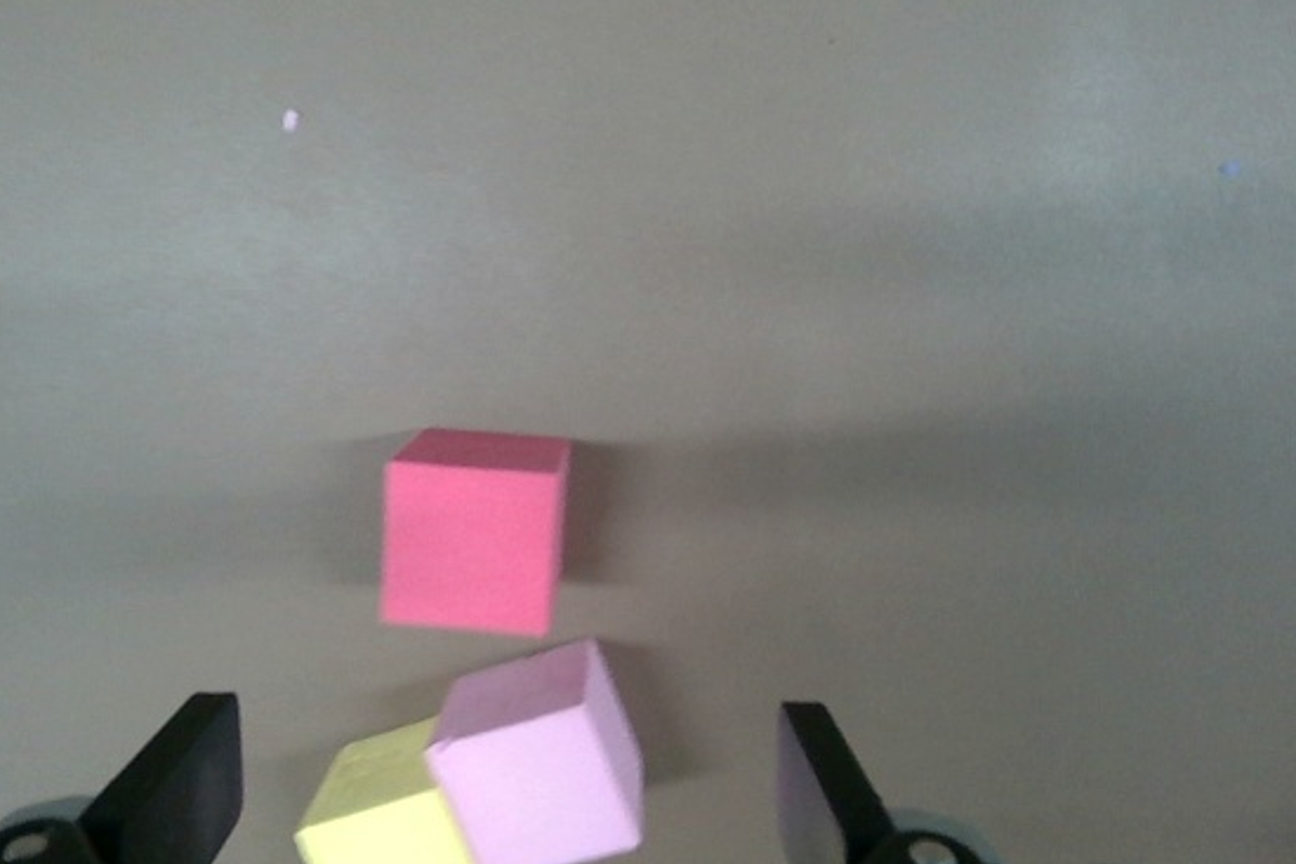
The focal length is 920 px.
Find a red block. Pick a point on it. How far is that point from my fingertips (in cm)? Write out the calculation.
Where the fingertips would meet: pixel (510, 748), depth: about 16.4 cm
Red block: pixel (474, 528), depth: about 32.1 cm
Forward = object depth - fingertip depth = 32.1 - 16.4 = 15.7 cm
Right of the fingertips: about -2.2 cm
Down from the fingertips: about -1.8 cm
Straight-line distance = sqrt(forward^2 + right^2 + down^2) = sqrt(15.7^2 + (-2.2)^2 + (-1.8)^2) = 16.0 cm
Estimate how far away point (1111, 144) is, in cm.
34.1
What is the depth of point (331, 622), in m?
0.39
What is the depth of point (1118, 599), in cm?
36.9
